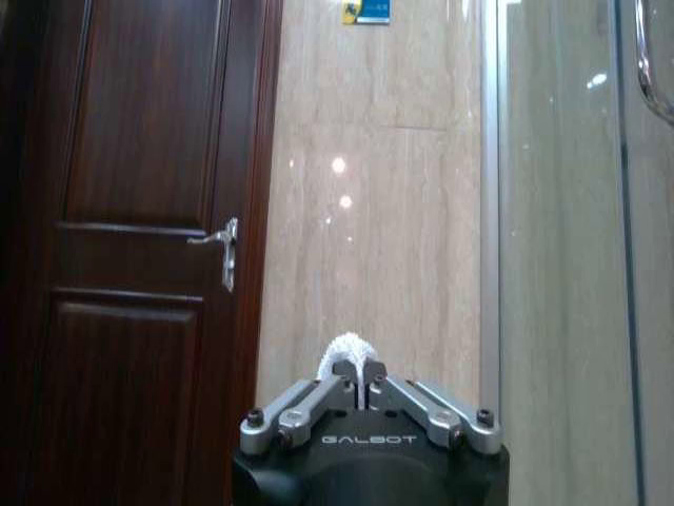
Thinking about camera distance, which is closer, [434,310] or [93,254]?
[434,310]

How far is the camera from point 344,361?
0.606 feet

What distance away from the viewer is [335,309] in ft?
2.583

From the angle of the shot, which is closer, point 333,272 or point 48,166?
point 333,272

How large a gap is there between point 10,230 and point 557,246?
4.440 feet

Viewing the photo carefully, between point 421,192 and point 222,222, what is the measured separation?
0.537m

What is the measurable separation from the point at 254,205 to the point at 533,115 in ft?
2.044

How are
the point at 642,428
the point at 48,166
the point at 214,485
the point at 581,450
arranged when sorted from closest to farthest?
the point at 642,428, the point at 581,450, the point at 214,485, the point at 48,166

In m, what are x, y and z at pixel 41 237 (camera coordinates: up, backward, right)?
(0.043, -0.951, -0.859)

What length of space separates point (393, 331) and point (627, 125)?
489 millimetres

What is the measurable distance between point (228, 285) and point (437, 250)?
1.793ft

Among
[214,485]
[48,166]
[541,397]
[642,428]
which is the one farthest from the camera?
[48,166]

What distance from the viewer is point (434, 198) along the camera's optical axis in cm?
79.7

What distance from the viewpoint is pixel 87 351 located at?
90.9cm

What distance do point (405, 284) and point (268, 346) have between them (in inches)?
13.28

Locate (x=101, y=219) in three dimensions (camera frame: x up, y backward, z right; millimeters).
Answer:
(81, -953, -687)

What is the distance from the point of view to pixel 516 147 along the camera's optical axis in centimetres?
74.0

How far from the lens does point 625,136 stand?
436mm

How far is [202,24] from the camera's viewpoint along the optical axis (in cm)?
101.1

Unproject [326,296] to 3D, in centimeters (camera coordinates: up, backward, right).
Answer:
(-6.7, -79.2, -3.8)

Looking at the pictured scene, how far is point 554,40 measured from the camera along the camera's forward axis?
0.612m

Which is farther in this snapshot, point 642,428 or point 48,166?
point 48,166

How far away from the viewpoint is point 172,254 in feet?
3.059
